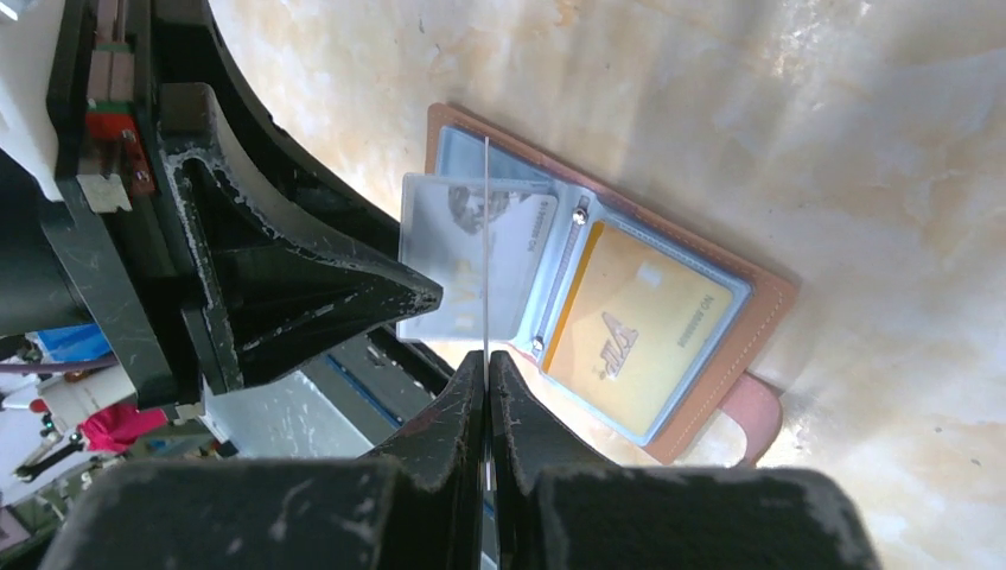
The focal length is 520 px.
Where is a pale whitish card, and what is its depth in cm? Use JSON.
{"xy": [441, 201], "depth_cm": 18.8}
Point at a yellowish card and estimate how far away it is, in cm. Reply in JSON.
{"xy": [644, 309], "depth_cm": 19.2}
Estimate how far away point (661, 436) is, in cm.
21.6
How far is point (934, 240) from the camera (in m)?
0.14
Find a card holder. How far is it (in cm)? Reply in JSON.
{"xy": [630, 266], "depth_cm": 18.9}
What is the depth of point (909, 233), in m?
0.14
